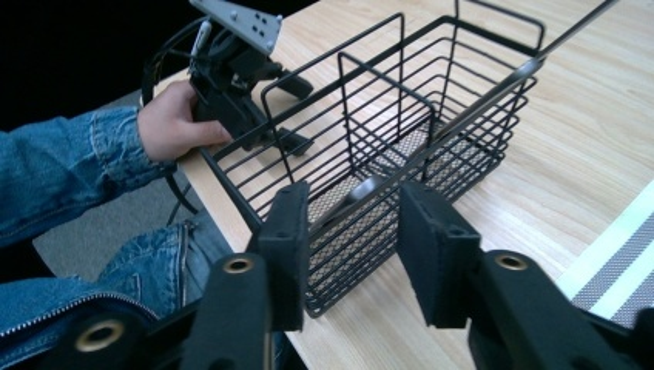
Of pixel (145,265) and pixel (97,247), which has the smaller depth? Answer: Pixel (145,265)
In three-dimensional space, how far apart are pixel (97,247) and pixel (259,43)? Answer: Approx. 46 inches
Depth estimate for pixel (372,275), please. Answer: Approx. 11 inches
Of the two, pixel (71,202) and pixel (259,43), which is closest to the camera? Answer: Pixel (259,43)
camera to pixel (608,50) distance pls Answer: Approx. 15 inches
